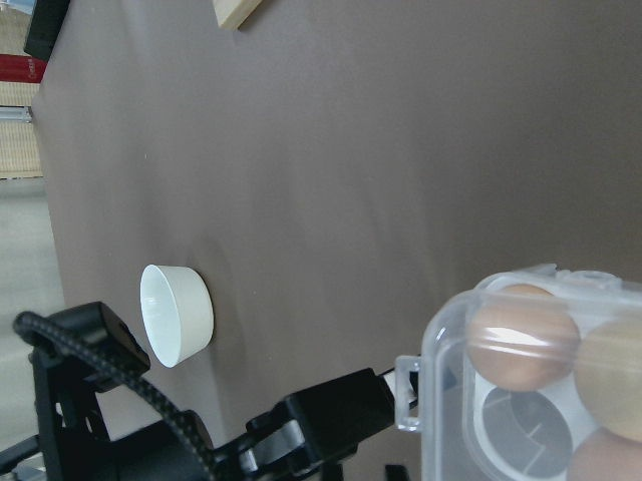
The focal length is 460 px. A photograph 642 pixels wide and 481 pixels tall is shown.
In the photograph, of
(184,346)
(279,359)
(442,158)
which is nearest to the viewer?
(442,158)

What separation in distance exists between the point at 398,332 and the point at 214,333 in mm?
287

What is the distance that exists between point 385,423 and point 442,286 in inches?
3.63

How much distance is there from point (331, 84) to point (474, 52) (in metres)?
0.112

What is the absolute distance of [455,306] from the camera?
0.729 feet

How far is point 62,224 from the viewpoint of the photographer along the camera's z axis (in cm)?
112.4

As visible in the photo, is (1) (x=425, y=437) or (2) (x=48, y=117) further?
(2) (x=48, y=117)

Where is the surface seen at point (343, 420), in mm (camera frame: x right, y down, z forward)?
(9, 79, 202)

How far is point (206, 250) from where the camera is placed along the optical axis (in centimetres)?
51.6

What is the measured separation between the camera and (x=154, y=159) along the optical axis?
600 millimetres

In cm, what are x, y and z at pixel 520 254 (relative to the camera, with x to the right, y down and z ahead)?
(9.9, 0.8, 23.3)

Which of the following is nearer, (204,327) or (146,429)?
(146,429)

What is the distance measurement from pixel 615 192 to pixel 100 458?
0.808 ft

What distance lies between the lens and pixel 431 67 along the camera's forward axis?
25.8 cm

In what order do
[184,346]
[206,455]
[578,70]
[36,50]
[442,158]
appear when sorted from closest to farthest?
[206,455], [578,70], [442,158], [184,346], [36,50]

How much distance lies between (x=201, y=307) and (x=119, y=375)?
346 millimetres

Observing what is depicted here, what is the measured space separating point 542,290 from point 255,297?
291 millimetres

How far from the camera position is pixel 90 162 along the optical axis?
2.764 feet

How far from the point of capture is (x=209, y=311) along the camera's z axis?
1.702ft

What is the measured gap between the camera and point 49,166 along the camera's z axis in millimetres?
1153

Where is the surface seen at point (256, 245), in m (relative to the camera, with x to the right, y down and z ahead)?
(-0.061, 0.006, 0.432)

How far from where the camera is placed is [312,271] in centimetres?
36.9

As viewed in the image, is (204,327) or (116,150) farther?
(116,150)
